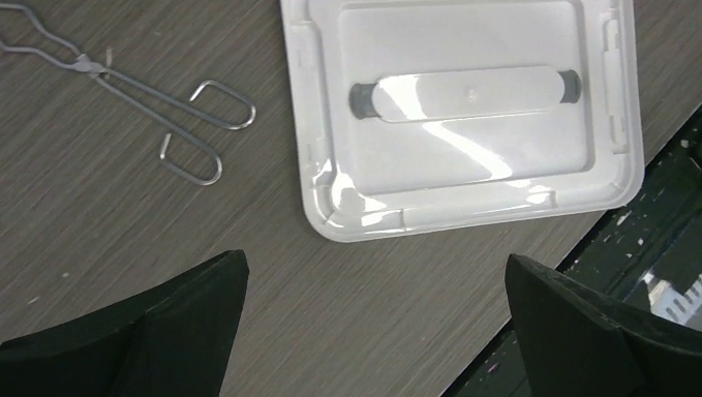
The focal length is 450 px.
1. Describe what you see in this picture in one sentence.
A shiny white plastic lid with a handle and a pair of metal tongs lie on a grey wood-grain table, with two black gripper fingers at the bottom and a dark green surface beyond the table's edge at the right.
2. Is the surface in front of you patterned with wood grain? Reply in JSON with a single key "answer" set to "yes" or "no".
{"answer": "yes"}
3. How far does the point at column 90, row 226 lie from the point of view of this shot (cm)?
34.5 centimetres
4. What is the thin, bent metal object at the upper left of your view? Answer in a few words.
A pair of metal tongs
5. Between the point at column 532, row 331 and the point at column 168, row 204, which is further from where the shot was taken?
the point at column 168, row 204
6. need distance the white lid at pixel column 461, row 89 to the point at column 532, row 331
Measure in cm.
28.3 centimetres
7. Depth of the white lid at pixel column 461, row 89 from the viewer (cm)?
36.7 centimetres
